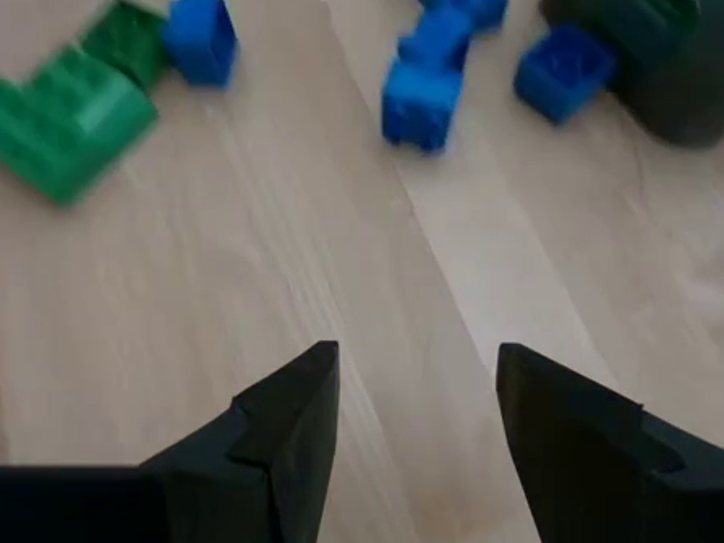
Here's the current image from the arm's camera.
> Camera distance of the point at x=556, y=104 in centimetres? Roughly is fine.
That's 24 cm.
> What's the distance between the point at x=580, y=154 and the point at x=668, y=321 in centimetres? Roughly is fine.
Straight line: 9 cm.
> What's the range from the camera to the point at x=96, y=279 in centimetres? Roughly is fine.
23 cm from the camera.
